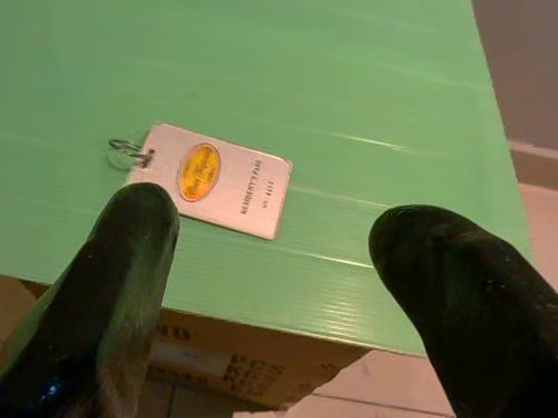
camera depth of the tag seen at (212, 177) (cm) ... 21
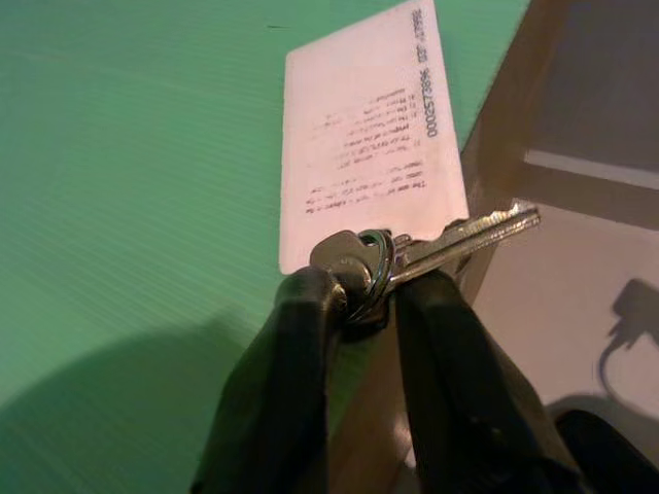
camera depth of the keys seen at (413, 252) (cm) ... 10
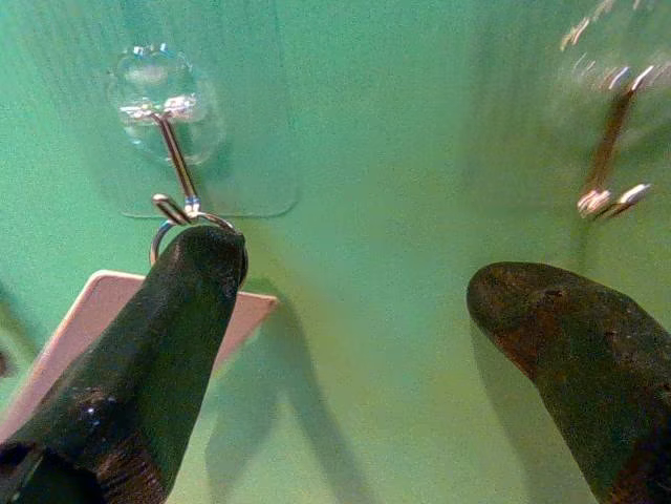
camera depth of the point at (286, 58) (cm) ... 9
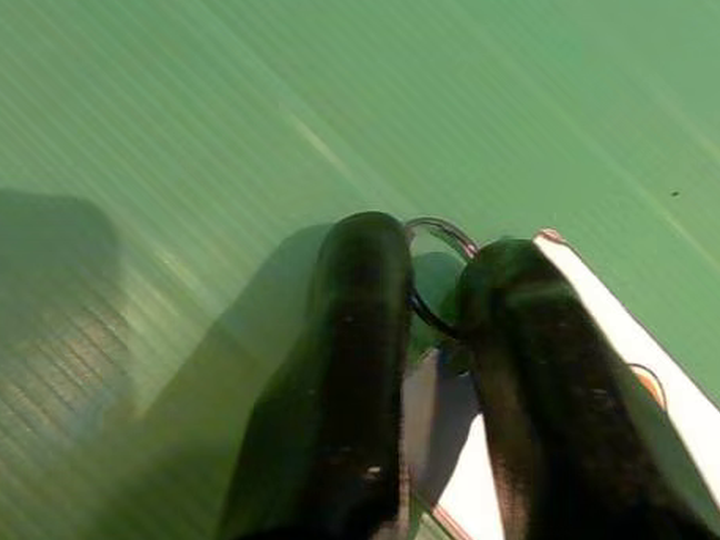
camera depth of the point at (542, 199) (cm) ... 13
